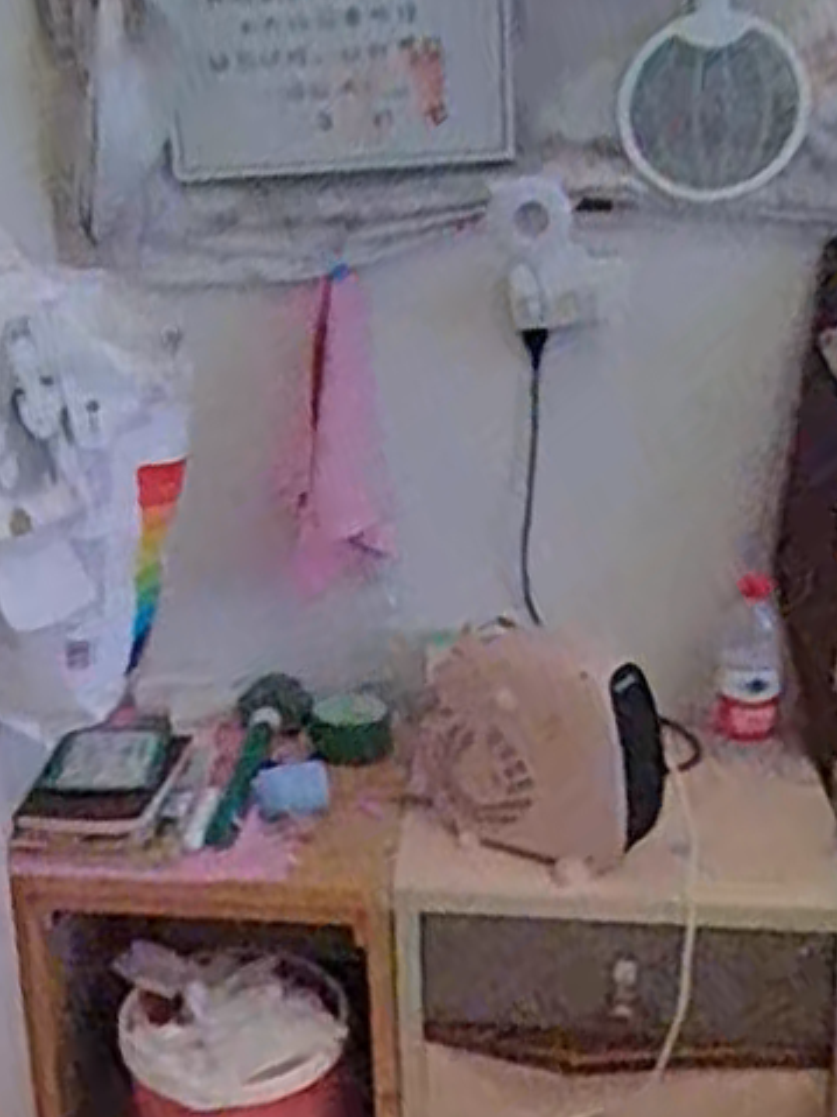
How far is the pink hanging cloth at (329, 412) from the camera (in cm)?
172.9
